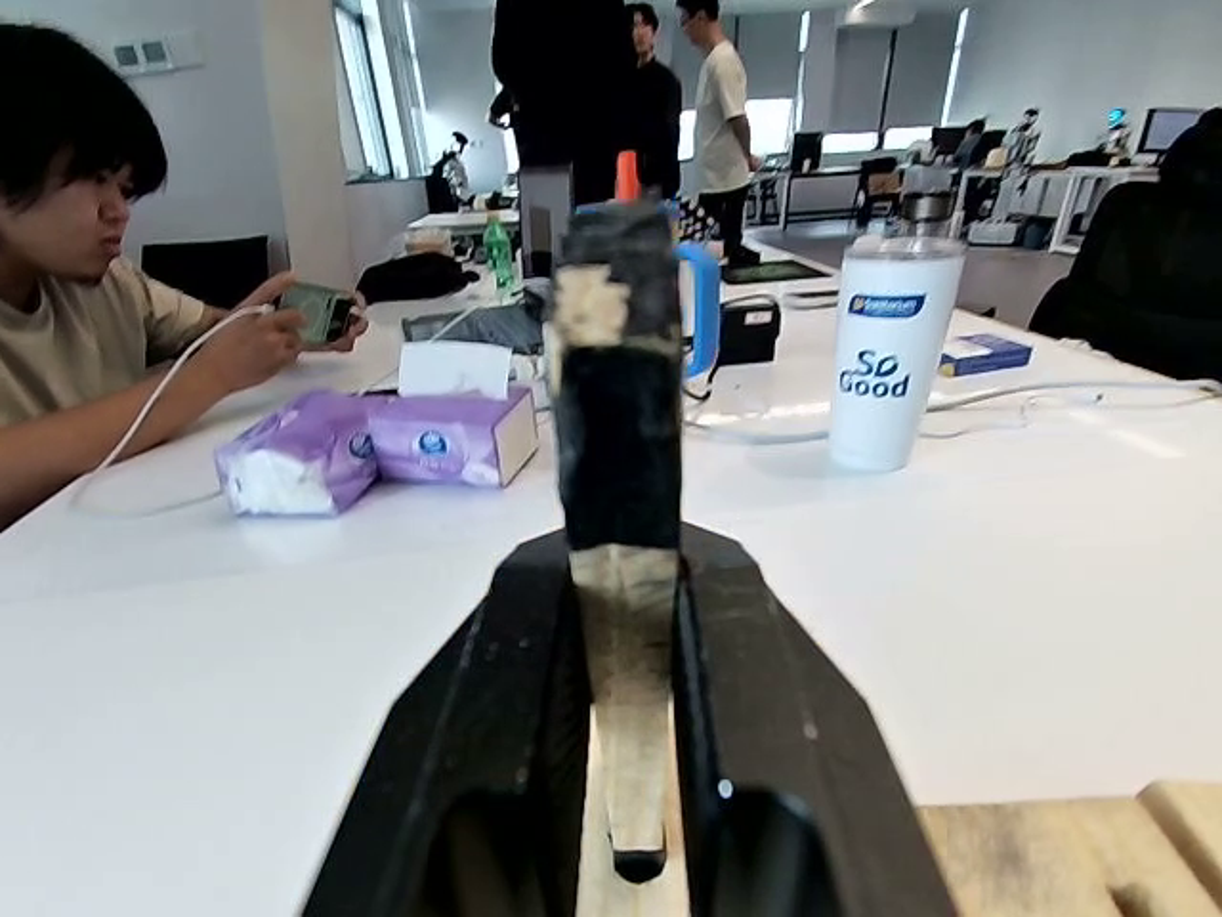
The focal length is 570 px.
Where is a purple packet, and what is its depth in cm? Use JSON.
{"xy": [302, 463], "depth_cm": 46.4}
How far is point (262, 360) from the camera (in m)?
0.67
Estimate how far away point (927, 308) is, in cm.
41.9
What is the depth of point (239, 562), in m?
0.42
